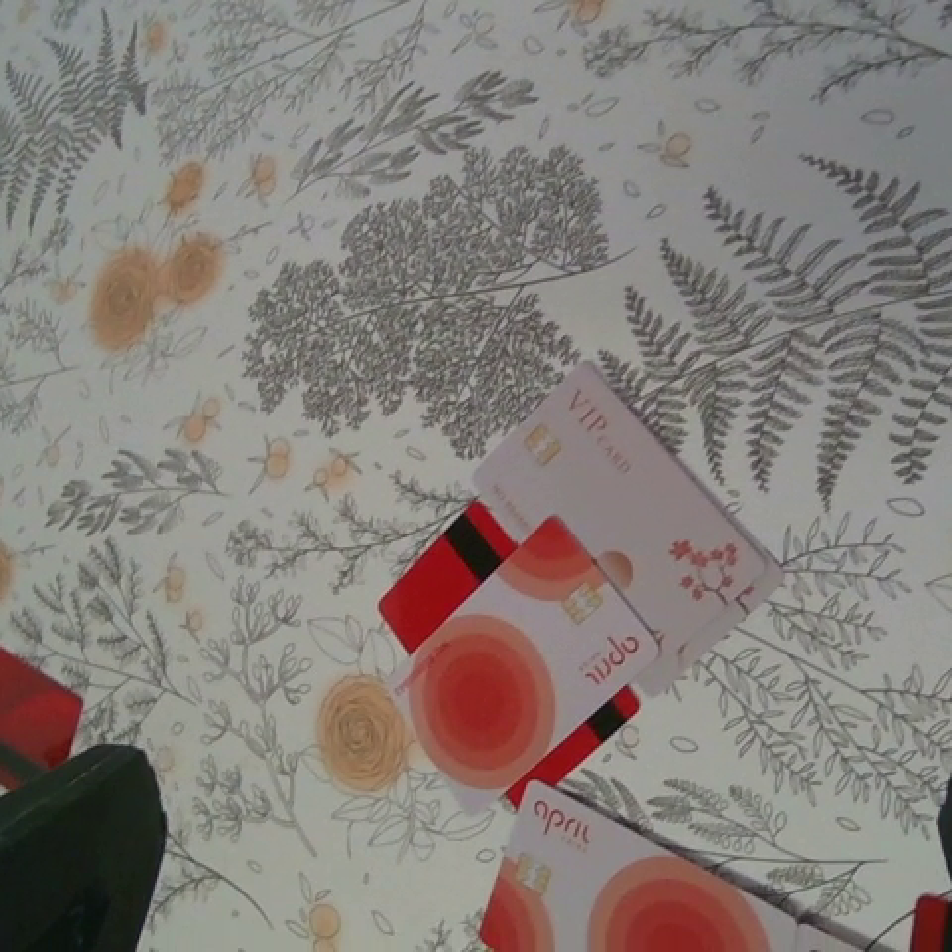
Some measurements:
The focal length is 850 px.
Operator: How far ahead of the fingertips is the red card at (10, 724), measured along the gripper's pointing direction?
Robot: 21.2 centimeters
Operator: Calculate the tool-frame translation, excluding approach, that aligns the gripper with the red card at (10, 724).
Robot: left by 24.2 centimeters; down by 18.3 centimeters
